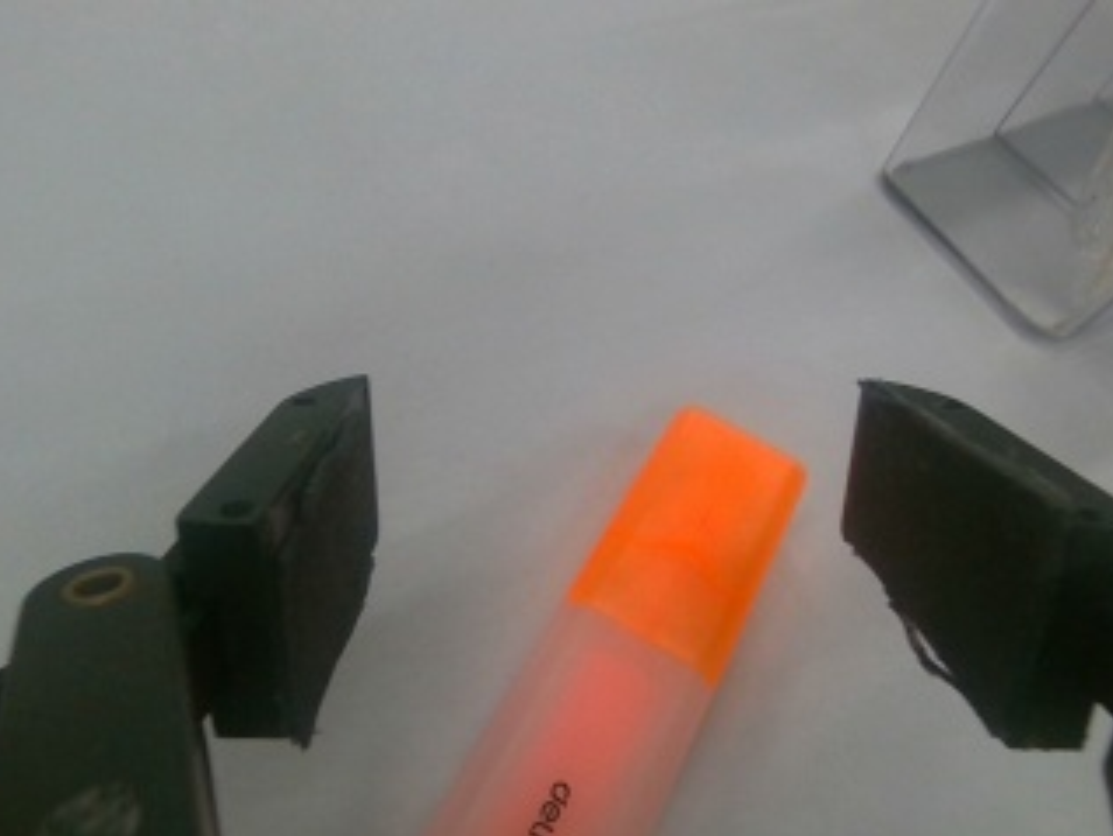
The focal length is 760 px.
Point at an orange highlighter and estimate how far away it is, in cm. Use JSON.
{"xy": [568, 778], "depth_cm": 9.5}
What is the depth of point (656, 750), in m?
0.099
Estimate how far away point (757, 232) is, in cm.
17.3
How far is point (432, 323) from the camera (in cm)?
15.0
